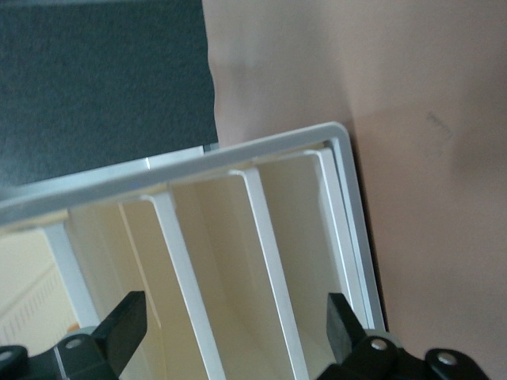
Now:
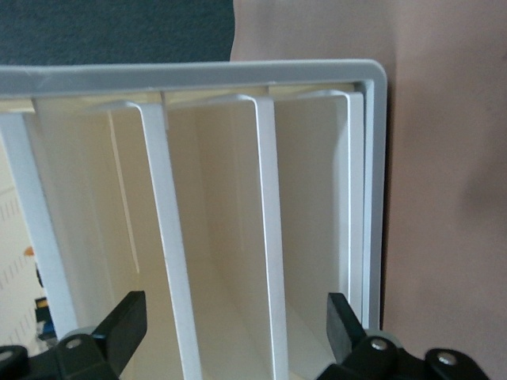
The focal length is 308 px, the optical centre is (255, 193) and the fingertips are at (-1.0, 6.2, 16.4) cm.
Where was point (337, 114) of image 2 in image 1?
[313, 166]
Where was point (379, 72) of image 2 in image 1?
[341, 130]
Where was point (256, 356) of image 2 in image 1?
out of view
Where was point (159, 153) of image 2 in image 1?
[172, 228]
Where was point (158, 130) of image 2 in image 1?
[169, 212]
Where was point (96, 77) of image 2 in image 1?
[115, 186]
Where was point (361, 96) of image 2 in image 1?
[330, 150]
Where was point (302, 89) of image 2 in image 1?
[280, 154]
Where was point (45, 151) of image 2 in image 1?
[80, 246]
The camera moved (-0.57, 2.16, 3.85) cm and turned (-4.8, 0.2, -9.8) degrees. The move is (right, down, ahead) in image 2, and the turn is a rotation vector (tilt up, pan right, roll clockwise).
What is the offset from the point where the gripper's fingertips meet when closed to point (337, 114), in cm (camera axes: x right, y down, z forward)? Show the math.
In image 1: (313, 166)
Lens distortion: small
With the camera's turn undone = (313, 166) rotated by (4.8, -0.2, 9.8) degrees = (318, 150)
Parallax in y = 150 − 114 = 36 px
Pixels from centre = 150 − 193 = -43 px
Depth = (focal length × move down − pixels from centre × move ahead) ÷ parallax = (308 × 2.16 − (-43) × 3.85) ÷ 36 = (665.28 − (-165.55)) ÷ 36 = 830.83 ÷ 36 = 23.1 cm
Right of the camera = (x − centre x) × depth ÷ focal length = (337 − 255) × 23.1 ÷ 308 = 6.2 cm
Down from the camera = (y − centre y) × depth ÷ focal length = (114 − 193) × 23.1 ÷ 308 = -5.9 cm
Offset = (right, down, depth) − fingertips = (6.2, -5.9, 23.1) − (-1.0, 6.2, 16.4) = (7.2, -12.1, 6.7) cm
Between the fingers? no
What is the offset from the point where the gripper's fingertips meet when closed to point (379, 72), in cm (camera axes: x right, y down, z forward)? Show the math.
In image 1: (341, 130)
Lens distortion: small
With the camera's turn undone = (341, 130) rotated by (4.8, -0.2, 9.8) degrees = (353, 119)
Parallax in y = 119 − 72 = 47 px
Pixels from centre = 119 − 193 = -74 px
Depth = (focal length × move down − pixels from centre × move ahead) ÷ parallax = (308 × 2.16 − (-74) × 3.85) ÷ 47 = (665.28 − (-284.9)) ÷ 47 = 950.18 ÷ 47 = 20.2 cm
Right of the camera = (x − centre x) × depth ÷ focal length = (379 − 255) × 20.2 ÷ 308 = 8.1 cm
Down from the camera = (y − centre y) × depth ÷ focal length = (72 − 193) × 20.2 ÷ 308 = -7.9 cm
Offset = (right, down, depth) − fingertips = (8.1, -7.9, 20.2) − (-1.0, 6.2, 16.4) = (9.1, -14.1, 3.8) cm
Between the fingers? no
